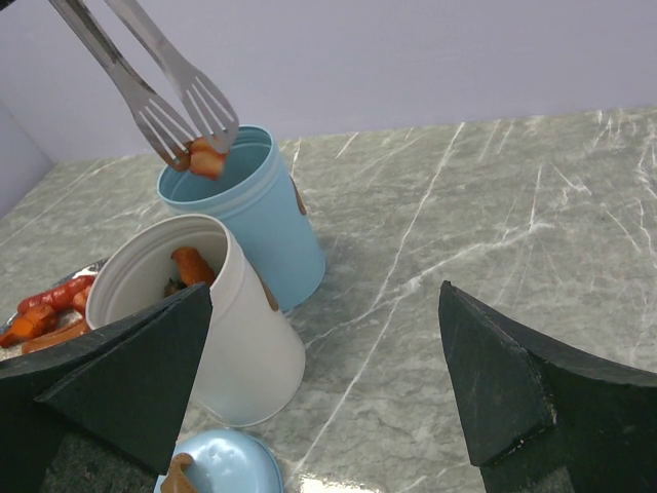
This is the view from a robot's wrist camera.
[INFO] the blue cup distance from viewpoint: 0.32 m.
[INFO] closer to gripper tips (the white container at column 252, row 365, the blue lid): The white container.
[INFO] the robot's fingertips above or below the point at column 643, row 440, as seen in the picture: Above.
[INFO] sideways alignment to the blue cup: Left: 0.06 m.
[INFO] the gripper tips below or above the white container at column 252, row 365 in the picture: Above.
